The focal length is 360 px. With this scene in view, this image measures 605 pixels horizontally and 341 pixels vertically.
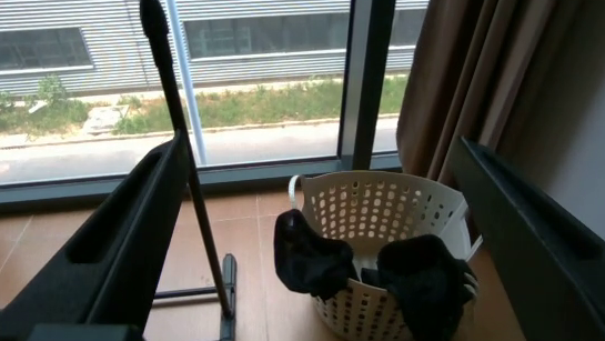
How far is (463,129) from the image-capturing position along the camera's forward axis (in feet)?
3.091

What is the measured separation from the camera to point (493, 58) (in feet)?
2.686

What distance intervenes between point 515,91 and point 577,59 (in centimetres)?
15.4

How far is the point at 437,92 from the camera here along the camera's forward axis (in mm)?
979

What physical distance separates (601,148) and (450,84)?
364 mm

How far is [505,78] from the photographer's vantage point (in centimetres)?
83.5

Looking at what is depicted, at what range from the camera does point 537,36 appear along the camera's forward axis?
0.754 m

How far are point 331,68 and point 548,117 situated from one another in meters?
0.659

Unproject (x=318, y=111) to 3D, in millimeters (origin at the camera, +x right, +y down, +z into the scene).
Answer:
(59, -224, 1367)

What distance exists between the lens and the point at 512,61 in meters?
0.809

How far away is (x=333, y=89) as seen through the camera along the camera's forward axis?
51.57 inches

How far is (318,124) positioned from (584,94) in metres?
0.821

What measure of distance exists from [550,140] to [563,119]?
0.074 metres

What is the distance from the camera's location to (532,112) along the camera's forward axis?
38.33 inches

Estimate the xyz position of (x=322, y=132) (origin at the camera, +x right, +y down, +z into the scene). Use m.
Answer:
(0.079, -0.151, 1.431)

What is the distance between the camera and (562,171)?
949 mm

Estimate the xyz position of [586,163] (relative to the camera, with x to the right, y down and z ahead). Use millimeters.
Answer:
(686, -16, 875)
